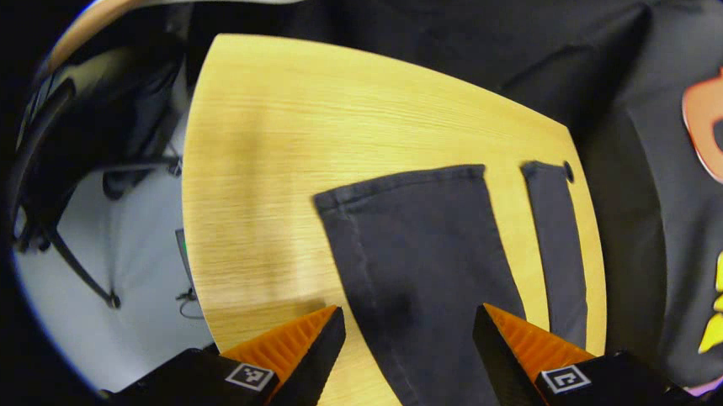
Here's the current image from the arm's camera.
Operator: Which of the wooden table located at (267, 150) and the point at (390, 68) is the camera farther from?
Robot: the point at (390, 68)
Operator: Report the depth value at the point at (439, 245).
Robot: 22.1 cm
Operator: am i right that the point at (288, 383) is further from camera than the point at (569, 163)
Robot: no
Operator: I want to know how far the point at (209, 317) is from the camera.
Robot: 13.7 cm
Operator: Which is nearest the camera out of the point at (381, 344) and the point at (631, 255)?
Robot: the point at (381, 344)
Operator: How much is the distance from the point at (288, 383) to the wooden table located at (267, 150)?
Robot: 16.2 cm
